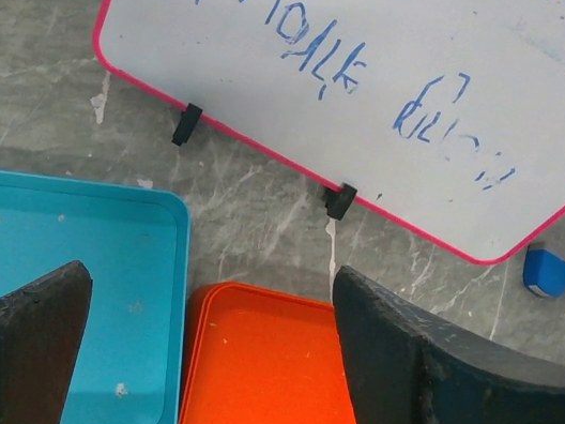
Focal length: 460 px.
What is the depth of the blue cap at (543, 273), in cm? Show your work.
True size: about 4.9 cm
Opposite edges: (531, 292), (557, 255)
Size in the image = sqrt((557 - 531)^2 + (292 - 255)^2) = 45 px
Depth = focal length * true size / size in the image = 460 * 4.9 / 45 = 50.1 cm
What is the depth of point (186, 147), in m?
0.41
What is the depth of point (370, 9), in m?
0.32
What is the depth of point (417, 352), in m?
0.08
